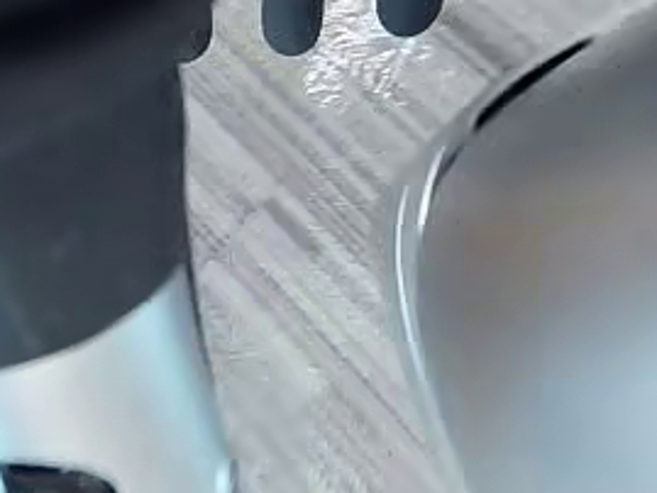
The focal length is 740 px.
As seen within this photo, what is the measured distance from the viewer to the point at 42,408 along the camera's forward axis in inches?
2.44

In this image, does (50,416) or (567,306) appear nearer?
(50,416)

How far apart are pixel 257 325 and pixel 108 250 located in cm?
58.6

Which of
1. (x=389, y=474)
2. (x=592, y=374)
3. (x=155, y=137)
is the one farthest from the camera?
(x=389, y=474)

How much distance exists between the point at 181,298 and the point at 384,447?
55.8cm

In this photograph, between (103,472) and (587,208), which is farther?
(587,208)

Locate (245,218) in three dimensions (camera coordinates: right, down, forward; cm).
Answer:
(-7.4, -2.5, 64.5)

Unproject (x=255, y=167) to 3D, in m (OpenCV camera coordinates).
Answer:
(-0.065, -0.070, 0.645)

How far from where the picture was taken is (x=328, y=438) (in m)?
0.61

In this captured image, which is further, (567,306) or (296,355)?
(296,355)

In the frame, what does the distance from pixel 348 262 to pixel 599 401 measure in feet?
1.66

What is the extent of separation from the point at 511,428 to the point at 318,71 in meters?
0.55

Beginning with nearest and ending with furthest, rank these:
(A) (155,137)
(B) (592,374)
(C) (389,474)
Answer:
(A) (155,137)
(B) (592,374)
(C) (389,474)

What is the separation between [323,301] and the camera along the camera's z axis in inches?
24.49

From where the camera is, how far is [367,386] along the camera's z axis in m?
0.61

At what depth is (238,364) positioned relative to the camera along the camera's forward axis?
63.9cm

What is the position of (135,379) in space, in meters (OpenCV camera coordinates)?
(-0.018, 0.012, 0.066)

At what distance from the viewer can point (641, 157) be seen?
0.12 meters

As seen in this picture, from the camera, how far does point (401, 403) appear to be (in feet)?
1.97

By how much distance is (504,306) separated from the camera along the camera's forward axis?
0.12 meters

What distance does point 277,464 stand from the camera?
62.4 cm

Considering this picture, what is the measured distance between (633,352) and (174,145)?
77mm

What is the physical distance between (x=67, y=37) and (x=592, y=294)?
3.57 inches
